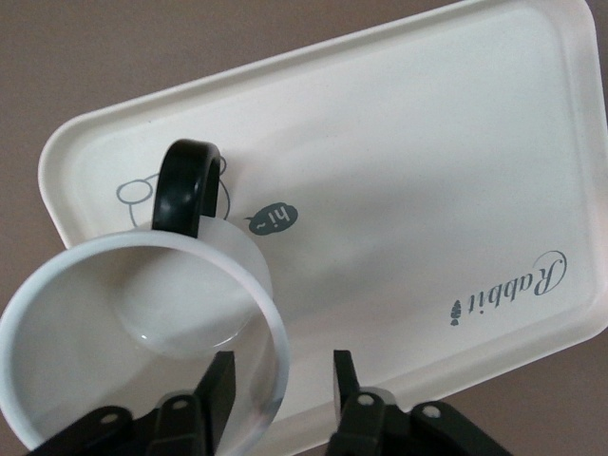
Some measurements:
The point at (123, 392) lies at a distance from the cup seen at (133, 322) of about 4.8 cm.
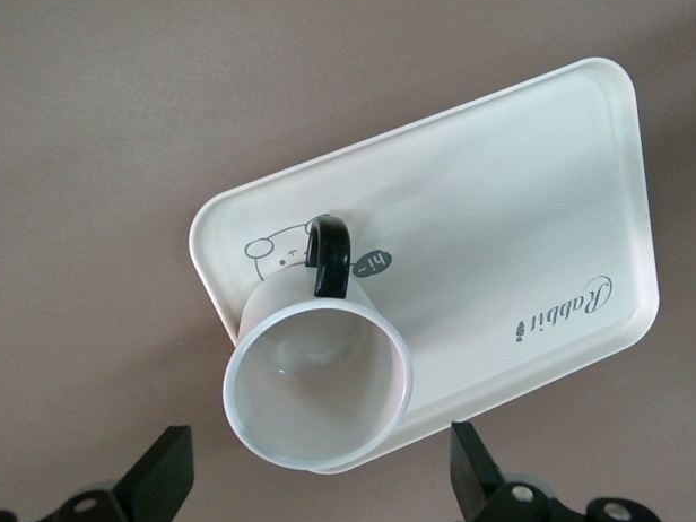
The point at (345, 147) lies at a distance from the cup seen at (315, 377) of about 15.8 cm.
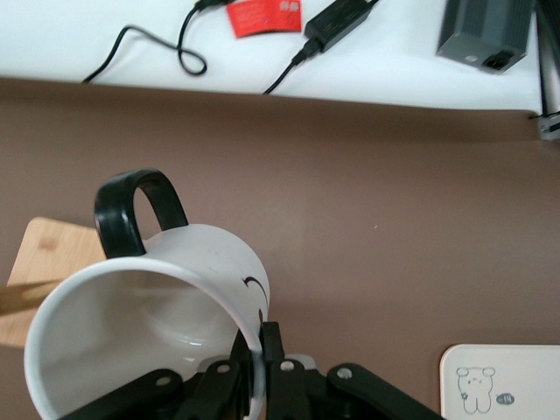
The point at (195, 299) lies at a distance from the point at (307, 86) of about 41.3 cm.
